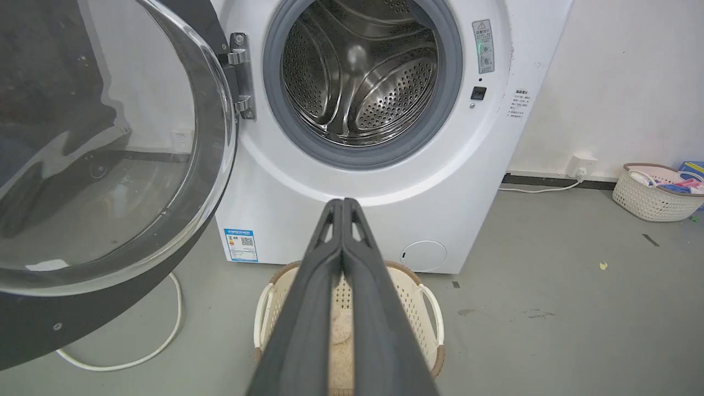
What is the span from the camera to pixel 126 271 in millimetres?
253

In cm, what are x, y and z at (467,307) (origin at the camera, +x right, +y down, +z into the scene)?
(28.7, 28.4, 65.1)

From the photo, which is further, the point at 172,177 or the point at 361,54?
the point at 361,54

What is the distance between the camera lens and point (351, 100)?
730 millimetres

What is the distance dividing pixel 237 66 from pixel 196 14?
0.358 ft

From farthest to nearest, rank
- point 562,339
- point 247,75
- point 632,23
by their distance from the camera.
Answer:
point 632,23 > point 562,339 > point 247,75

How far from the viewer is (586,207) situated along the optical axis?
104.5 cm

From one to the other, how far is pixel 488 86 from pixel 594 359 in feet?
2.068

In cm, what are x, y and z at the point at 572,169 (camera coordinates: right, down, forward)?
(94.0, -9.4, 110.1)

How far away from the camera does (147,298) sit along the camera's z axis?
60.7cm

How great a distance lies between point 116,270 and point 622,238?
1346mm

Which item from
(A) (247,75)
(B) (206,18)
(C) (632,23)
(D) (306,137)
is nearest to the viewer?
(B) (206,18)

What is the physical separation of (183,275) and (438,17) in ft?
2.545

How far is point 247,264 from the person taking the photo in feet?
2.318

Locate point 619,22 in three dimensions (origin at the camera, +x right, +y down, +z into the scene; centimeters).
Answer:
(88.4, -55.7, 81.2)

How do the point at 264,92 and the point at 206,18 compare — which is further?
the point at 264,92

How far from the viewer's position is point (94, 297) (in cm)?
29.6

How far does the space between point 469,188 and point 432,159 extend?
101mm

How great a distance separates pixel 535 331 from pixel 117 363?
2.899 feet

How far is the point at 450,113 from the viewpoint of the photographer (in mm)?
486

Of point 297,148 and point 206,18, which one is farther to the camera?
point 297,148

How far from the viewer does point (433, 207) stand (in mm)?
575

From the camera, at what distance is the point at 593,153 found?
1.075m
